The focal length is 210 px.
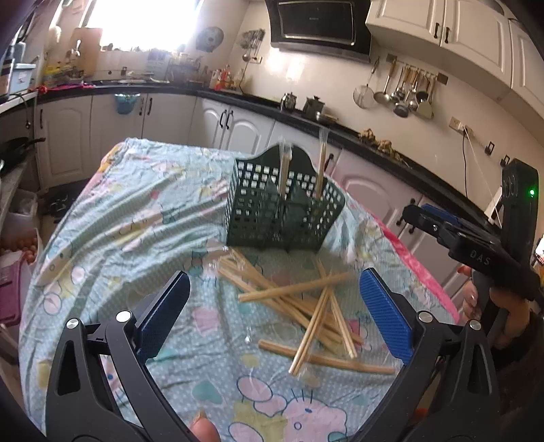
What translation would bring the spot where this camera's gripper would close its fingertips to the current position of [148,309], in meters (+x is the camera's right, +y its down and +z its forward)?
(-0.051, 0.004, -0.061)

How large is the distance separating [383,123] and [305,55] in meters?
0.849

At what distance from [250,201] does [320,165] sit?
15.6 centimetres

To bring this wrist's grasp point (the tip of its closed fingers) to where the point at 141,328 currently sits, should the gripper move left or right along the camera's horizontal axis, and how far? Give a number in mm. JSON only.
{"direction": "left", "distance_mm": 49}

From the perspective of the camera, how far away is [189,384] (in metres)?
0.139

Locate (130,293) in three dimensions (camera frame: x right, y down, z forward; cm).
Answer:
(-16.5, 8.9, 19.2)

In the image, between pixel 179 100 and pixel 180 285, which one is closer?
pixel 180 285

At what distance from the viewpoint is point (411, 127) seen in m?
1.003

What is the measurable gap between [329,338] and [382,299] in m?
0.186

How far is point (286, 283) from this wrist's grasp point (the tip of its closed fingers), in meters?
0.175

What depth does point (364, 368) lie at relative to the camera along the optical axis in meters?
0.192

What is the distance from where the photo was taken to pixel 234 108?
1169 millimetres

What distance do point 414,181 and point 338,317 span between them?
2.120 ft

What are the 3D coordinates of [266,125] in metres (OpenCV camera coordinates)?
(-0.028, -0.485, 1.049)

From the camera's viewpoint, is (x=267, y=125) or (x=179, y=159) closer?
(x=179, y=159)

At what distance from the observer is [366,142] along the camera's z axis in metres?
1.075

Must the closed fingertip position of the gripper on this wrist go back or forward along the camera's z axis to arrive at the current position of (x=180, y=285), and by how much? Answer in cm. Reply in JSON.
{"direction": "back", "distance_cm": 3.7}

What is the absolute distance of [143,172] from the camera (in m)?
0.429

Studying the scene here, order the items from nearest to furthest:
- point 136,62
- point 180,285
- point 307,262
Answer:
1. point 180,285
2. point 307,262
3. point 136,62

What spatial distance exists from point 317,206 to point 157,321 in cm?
28.2

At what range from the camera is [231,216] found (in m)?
0.293

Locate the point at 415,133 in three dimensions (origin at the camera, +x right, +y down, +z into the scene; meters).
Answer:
(0.893, -0.518, 0.997)

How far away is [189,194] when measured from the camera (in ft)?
1.350

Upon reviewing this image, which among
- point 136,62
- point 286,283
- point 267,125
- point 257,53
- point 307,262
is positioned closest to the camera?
point 286,283

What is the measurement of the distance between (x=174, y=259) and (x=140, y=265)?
4.8 cm

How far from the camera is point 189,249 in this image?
0.279 metres

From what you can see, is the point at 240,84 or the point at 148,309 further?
the point at 240,84
